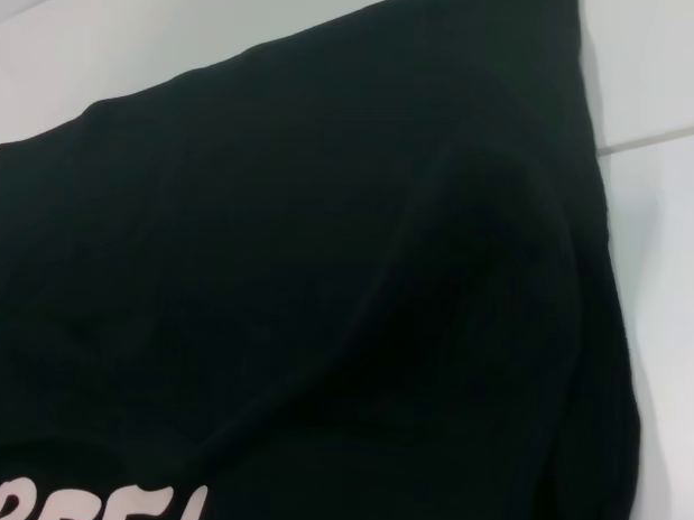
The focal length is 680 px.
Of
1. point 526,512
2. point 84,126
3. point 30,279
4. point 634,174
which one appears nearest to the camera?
point 526,512

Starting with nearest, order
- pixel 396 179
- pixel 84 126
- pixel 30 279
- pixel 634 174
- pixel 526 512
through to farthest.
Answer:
pixel 526 512 < pixel 634 174 < pixel 396 179 < pixel 30 279 < pixel 84 126

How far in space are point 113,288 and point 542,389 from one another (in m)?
0.271

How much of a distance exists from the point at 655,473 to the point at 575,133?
0.555 ft

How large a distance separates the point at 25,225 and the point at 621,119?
0.427 meters

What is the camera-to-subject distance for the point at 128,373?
0.358 meters

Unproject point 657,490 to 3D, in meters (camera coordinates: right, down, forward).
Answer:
(0.097, 0.072, 0.214)

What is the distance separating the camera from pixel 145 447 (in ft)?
1.046

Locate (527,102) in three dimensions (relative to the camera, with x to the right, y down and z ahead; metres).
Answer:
(0.094, -0.082, 0.354)

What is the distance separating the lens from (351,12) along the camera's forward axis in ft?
1.705

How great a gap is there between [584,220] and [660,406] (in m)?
0.089

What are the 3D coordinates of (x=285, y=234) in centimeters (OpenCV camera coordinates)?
(-3.4, -1.4, 37.3)

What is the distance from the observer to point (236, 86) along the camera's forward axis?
51.9 centimetres

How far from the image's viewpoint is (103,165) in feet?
1.760

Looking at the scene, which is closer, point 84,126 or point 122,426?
point 122,426

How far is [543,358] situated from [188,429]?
164 mm

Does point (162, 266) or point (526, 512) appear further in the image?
point (162, 266)

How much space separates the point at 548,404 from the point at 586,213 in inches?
3.52

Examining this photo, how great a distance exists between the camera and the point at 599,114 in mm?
332

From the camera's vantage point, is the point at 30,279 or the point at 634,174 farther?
the point at 30,279

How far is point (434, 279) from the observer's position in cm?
29.7

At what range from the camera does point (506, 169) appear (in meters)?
0.319

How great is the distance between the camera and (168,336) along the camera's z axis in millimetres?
362
